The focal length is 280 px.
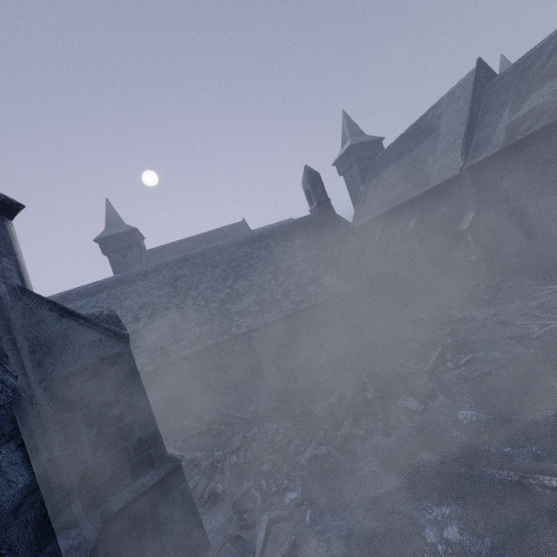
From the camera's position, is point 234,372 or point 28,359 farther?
point 234,372

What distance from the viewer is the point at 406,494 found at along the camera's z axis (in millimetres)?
5469

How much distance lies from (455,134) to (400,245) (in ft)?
28.6

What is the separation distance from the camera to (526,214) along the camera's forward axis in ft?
48.5

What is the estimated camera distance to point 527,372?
736cm

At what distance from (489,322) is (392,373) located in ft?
19.8

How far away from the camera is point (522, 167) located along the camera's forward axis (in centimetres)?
1409

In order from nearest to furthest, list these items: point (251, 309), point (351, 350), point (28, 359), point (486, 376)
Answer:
1. point (28, 359)
2. point (486, 376)
3. point (351, 350)
4. point (251, 309)

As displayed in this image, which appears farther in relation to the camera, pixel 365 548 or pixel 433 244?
pixel 433 244

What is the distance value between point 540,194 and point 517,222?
1.88 m

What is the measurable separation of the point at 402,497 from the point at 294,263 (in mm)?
14457

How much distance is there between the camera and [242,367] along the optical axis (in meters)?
14.9

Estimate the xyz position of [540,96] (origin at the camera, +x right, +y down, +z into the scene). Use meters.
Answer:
(12.57, -8.77, 13.39)

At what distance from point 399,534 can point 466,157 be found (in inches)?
744

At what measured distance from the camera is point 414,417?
7680 mm

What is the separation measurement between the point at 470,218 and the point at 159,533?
19324mm

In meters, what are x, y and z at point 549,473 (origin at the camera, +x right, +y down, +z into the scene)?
(4.41, 3.18, 4.53)

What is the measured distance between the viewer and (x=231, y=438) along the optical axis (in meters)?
9.48

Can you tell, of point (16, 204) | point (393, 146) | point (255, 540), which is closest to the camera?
point (16, 204)

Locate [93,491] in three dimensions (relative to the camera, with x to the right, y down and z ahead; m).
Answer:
(-2.95, 3.40, 4.45)

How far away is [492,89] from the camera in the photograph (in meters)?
16.9

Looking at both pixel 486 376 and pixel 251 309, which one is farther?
pixel 251 309

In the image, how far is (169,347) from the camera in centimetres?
1455
